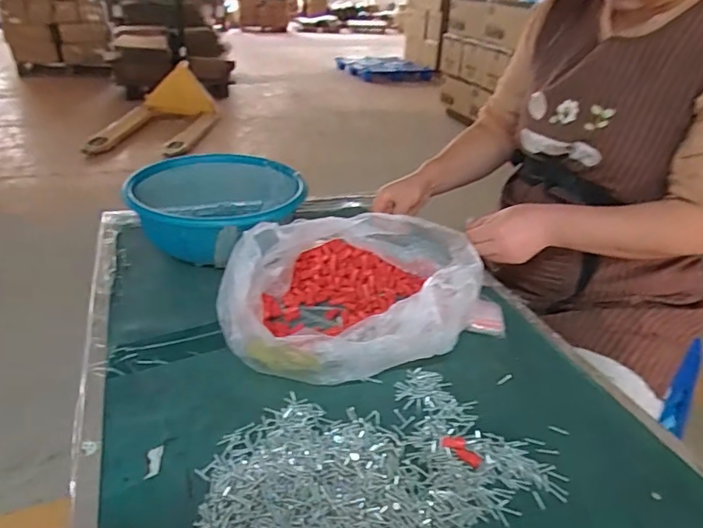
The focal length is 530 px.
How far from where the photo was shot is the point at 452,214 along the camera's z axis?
42.30 inches

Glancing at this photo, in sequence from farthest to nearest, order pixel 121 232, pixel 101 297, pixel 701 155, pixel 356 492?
pixel 121 232 → pixel 101 297 → pixel 701 155 → pixel 356 492

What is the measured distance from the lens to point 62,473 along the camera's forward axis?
4.712 ft

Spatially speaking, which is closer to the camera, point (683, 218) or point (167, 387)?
point (167, 387)

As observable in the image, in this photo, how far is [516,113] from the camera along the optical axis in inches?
37.99

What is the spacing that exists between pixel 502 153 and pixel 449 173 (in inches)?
4.28

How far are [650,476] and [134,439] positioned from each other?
1.756 ft

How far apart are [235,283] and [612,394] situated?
0.496m

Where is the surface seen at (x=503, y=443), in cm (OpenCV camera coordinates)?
(16.0, 18.9, 55.4)

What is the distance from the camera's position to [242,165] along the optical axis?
1.026 m

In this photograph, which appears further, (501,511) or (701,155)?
(701,155)

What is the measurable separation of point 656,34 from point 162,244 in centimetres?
80.1

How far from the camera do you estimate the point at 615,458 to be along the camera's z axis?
1.820ft

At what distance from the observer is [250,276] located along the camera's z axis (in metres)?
0.720

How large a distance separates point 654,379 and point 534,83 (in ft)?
1.694

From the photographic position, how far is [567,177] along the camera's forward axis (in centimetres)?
84.3

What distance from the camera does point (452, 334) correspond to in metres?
0.663

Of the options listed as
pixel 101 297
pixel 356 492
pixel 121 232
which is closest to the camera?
pixel 356 492

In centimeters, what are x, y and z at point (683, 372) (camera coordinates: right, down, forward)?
(62.8, 20.4, 99.3)

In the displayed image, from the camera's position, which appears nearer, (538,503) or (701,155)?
(538,503)

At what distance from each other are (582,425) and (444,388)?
15.7cm

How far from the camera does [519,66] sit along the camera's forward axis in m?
0.962

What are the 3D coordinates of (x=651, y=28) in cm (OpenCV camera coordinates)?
(43.6, -34.2, 76.5)
